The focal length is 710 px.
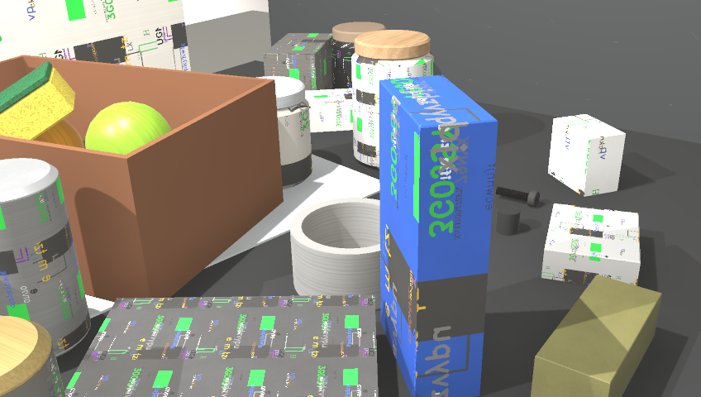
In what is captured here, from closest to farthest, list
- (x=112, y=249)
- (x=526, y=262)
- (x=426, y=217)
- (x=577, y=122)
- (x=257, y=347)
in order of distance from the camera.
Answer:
(x=426, y=217) < (x=257, y=347) < (x=112, y=249) < (x=526, y=262) < (x=577, y=122)

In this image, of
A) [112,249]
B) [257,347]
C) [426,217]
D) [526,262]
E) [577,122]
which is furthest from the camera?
[577,122]

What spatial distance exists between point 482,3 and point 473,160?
657 mm

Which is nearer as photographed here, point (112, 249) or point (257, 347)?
point (257, 347)

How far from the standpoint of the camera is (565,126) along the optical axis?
686mm

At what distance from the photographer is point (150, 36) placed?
48.80 inches

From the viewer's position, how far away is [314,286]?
51.3 centimetres

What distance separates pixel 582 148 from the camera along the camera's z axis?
66.6cm

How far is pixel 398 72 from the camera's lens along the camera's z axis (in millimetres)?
697

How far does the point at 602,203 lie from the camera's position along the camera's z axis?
66.5cm

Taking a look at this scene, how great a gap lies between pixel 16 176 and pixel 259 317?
173mm

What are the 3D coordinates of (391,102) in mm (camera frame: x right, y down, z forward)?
(23, -54, 399)

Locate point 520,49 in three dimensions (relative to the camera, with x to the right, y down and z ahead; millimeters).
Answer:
(227, -200, 947)

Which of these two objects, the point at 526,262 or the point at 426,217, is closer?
the point at 426,217

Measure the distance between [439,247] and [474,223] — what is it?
0.022m

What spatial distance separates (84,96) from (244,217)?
24.0 cm

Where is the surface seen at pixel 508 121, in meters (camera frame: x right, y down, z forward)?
(0.197, -0.096, 0.881)

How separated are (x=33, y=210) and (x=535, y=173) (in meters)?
0.491

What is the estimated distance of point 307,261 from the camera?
1.670 ft

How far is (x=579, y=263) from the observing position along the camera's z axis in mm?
531

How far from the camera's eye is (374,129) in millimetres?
727

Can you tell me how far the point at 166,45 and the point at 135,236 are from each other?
2.808 feet
